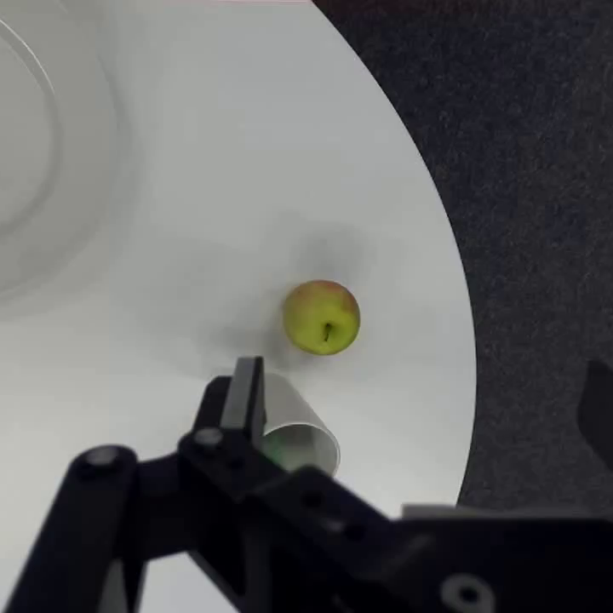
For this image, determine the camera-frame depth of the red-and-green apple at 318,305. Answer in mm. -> 503 millimetres
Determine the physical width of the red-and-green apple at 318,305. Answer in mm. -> 67 millimetres
